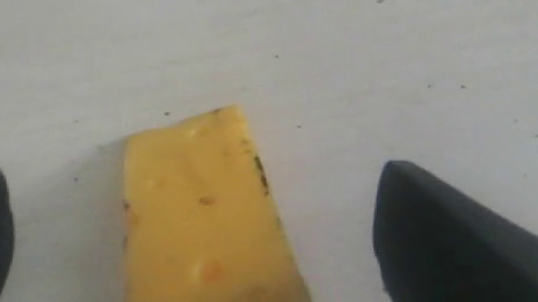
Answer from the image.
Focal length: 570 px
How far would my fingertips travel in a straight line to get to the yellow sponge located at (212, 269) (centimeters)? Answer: approx. 2.1 centimeters
